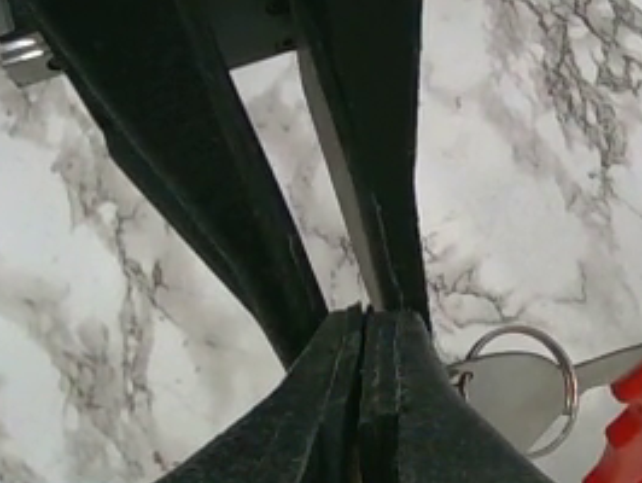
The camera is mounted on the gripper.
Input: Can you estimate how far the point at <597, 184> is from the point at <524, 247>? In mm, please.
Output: 39 mm
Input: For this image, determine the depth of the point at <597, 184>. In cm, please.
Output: 37.4 cm
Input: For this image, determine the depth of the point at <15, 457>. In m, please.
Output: 0.419 m
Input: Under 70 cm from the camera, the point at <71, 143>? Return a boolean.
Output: True
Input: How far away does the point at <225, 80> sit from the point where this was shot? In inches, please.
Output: 5.3 in
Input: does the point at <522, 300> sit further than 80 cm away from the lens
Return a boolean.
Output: False
